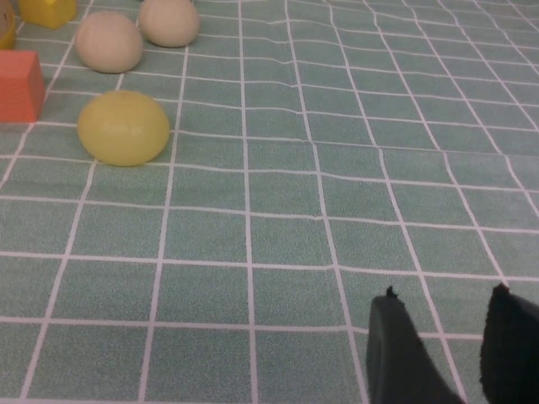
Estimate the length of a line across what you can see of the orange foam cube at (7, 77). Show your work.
Real size ≈ 4.8 cm
Opposite edges: (7, 50), (7, 122)
Size in pixels = 122 - 50 = 72 px
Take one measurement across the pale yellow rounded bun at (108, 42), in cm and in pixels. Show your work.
Real size ≈ 5.2 cm
Opposite edges: (74, 42), (142, 42)
Size in pixels = 142 - 74 = 68 px
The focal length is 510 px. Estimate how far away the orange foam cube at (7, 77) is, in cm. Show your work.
Distance = focal length × real size / size in pixels = 510 × 4.8 / 72 = 34.0 cm
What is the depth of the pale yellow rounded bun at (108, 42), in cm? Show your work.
Distance = focal length × real size / size in pixels = 510 × 5.2 / 68 = 39.0 cm
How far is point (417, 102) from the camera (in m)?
0.413
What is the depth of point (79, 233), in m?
0.280
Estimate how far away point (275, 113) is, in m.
0.385
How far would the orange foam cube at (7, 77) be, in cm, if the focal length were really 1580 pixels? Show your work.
Distance = focal length × real size / size in pixels = 1580 × 4.8 / 72 = 105.3 cm
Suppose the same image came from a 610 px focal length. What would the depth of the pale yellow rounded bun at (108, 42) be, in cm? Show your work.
Distance = focal length × real size / size in pixels = 610 × 5.2 / 68 = 46.6 cm
